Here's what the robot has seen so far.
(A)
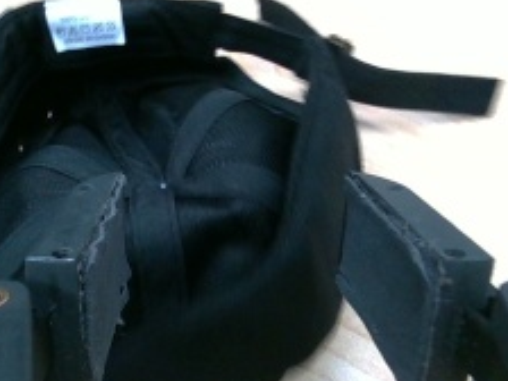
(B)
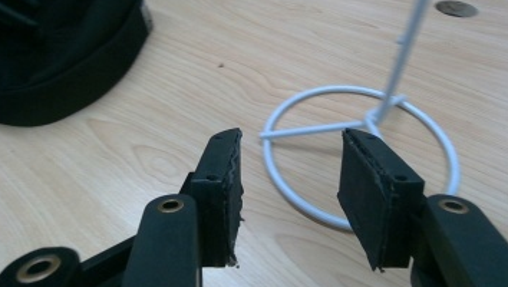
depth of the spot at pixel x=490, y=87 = 262 millimetres
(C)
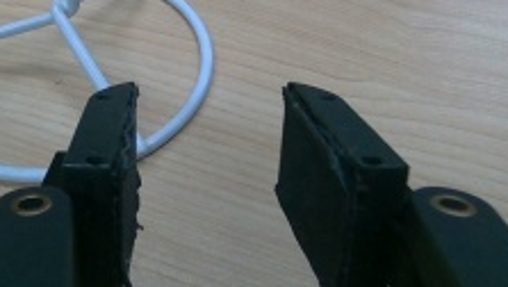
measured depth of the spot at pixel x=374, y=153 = 81 millimetres
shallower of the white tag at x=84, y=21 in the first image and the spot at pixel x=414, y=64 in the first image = The white tag at x=84, y=21 in the first image
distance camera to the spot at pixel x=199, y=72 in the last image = 214 millimetres
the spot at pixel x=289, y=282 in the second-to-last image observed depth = 163 millimetres
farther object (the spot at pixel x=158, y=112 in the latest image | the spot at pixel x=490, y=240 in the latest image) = The spot at pixel x=158, y=112 in the latest image
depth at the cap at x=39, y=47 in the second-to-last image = 288 millimetres
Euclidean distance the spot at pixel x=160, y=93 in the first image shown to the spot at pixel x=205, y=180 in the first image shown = 71 millimetres
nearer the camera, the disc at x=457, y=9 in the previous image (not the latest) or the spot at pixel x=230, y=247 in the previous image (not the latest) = The spot at pixel x=230, y=247 in the previous image (not the latest)
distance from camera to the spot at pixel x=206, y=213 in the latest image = 173 millimetres
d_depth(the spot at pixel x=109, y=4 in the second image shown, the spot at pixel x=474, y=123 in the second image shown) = 73 millimetres
